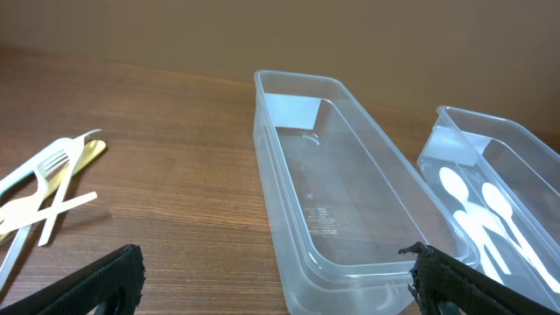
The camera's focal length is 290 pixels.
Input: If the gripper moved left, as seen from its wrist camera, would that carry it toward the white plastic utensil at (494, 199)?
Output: no
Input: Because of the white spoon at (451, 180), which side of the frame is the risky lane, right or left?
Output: right
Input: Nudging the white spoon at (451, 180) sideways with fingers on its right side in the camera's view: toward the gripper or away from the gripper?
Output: toward the gripper
